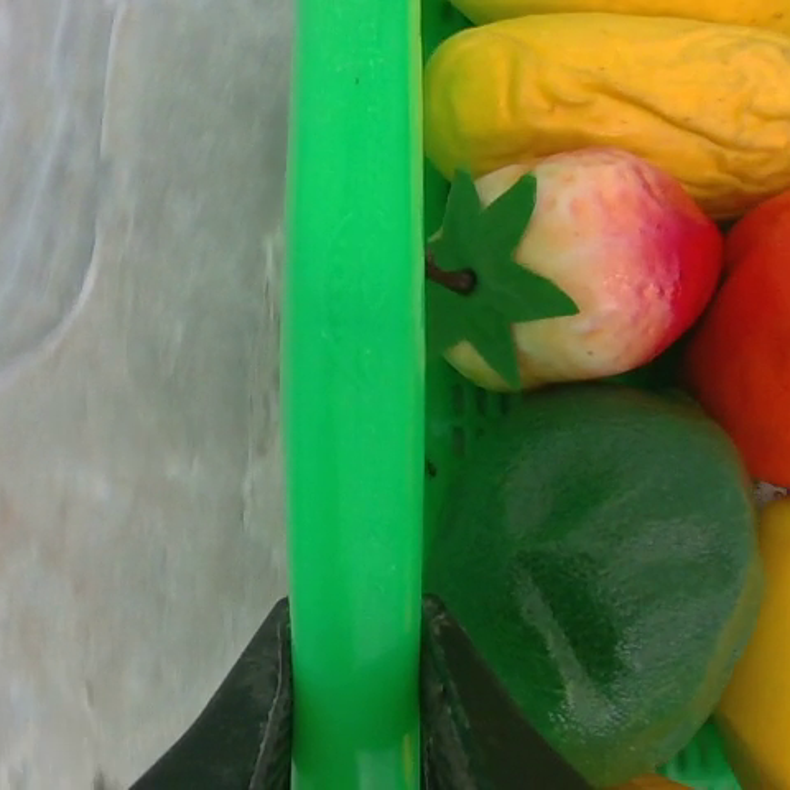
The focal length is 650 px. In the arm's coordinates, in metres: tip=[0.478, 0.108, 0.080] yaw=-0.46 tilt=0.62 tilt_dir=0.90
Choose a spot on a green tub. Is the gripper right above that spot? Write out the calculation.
Green tub: pixel (353, 247)
Where the gripper would land: (359, 631)
Gap right in the picture ~ -0.004 m
Gap up in the picture ~ 0.047 m
Picture right, in the arm's axes = (cos(yaw), sin(yaw)) = (cos(-0.46), sin(-0.46)) = (0.896, -0.444)
Picture up, in the arm's axes = (-sin(yaw), cos(yaw)) = (0.444, 0.896)
Move = gap right * picture right + gap up * picture up = -0.004 * (0.896, -0.444) + 0.047 * (0.444, 0.896) = (0.017, 0.044) m
New position = tip + move = (0.478, 0.108) + (0.017, 0.044) = (0.495, 0.152) m
Length of the move = sqrt(0.017**2 + 0.044**2) = 0.047 m
Lined up (within 0.02 m)? 0.047 >= 0.02, so no
